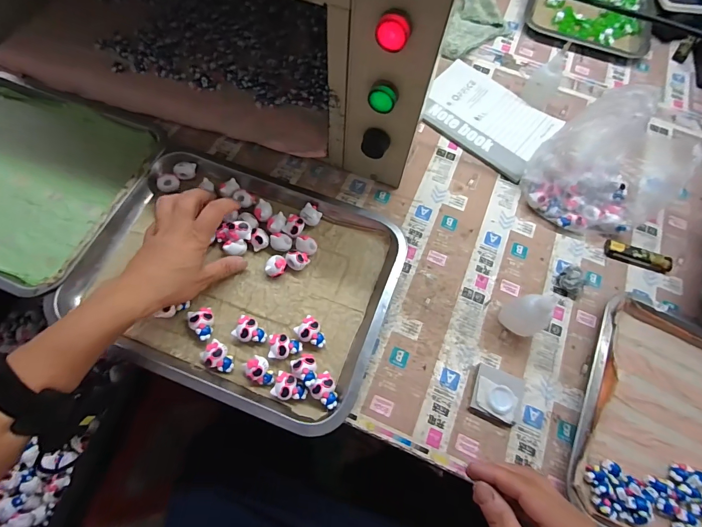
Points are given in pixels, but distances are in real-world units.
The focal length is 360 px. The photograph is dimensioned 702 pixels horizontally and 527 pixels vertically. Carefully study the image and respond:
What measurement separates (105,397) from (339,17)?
412mm

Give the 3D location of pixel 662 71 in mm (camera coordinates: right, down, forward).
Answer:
(504, -311, 595)

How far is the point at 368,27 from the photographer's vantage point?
316mm

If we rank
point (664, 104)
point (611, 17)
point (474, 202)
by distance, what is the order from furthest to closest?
point (611, 17)
point (664, 104)
point (474, 202)

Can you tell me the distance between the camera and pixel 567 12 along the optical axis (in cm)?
62.8

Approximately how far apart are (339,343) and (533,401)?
0.221 meters

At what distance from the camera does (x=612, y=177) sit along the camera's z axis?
1.512 ft

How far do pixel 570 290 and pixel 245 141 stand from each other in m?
0.463

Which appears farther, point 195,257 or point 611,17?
point 611,17

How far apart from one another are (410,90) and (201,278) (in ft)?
0.928

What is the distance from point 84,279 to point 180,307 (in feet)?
0.376

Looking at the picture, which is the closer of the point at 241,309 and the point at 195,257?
the point at 195,257

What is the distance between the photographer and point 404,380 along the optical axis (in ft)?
1.300

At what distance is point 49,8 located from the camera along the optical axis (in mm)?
559

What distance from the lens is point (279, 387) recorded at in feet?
1.194

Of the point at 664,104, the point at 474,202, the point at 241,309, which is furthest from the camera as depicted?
the point at 664,104

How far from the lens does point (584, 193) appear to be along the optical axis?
474mm

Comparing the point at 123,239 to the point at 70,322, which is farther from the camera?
the point at 123,239

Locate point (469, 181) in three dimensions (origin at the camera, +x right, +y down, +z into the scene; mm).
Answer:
(165, -113, 507)

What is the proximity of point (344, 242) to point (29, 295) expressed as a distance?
34.5cm

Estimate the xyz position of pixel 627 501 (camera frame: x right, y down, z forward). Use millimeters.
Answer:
(260, 224, 342)

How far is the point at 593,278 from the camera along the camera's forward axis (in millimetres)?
454

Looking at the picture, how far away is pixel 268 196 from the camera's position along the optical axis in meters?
0.472
